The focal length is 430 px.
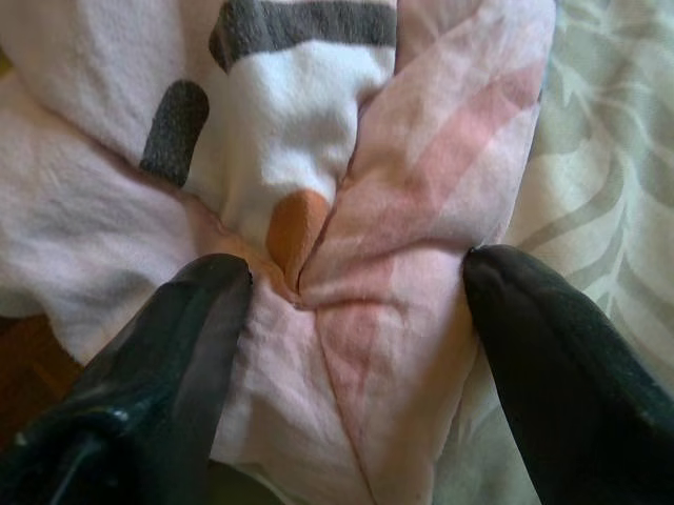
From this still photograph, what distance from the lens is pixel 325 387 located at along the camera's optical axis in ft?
0.31

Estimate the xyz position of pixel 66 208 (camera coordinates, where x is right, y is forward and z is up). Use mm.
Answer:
(-60, 94, 9)

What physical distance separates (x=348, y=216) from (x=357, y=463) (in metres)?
0.06

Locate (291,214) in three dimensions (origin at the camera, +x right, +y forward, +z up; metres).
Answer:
(-0.010, 0.095, 0.008)

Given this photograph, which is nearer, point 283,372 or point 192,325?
point 192,325

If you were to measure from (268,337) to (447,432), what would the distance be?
0.05 meters

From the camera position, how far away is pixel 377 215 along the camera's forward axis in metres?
0.10

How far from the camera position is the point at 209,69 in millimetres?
88

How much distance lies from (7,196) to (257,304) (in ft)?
0.19

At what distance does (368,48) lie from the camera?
0.10 metres

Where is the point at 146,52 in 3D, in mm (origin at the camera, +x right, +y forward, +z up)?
(-39, 87, 41)

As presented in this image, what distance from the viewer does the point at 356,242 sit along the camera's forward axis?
95 millimetres

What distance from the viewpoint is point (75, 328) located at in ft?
0.32

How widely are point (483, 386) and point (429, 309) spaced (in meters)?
0.02

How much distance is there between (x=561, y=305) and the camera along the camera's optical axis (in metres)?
0.07

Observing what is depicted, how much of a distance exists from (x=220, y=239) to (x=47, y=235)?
38 mm

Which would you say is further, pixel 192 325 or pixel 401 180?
pixel 401 180

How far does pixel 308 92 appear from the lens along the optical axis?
0.298 feet

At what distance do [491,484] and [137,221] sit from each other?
0.11m

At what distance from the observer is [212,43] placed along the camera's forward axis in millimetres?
85
